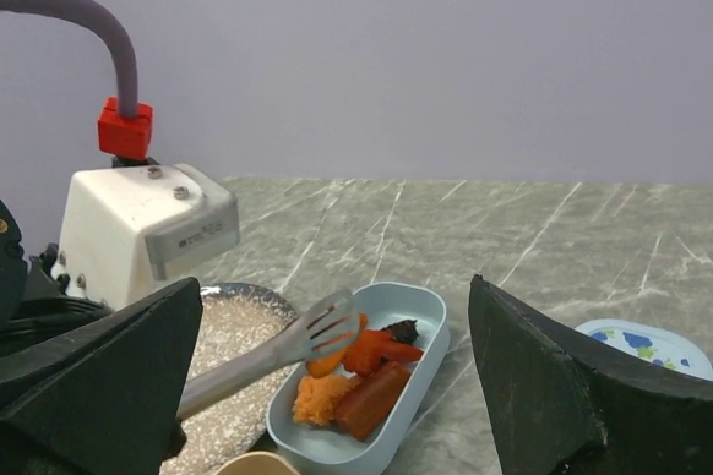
left or right the orange chunk near (x=326, y=365) - Left
camera range to the orange chunk near (x=326, y=365) - 35.7 centimetres
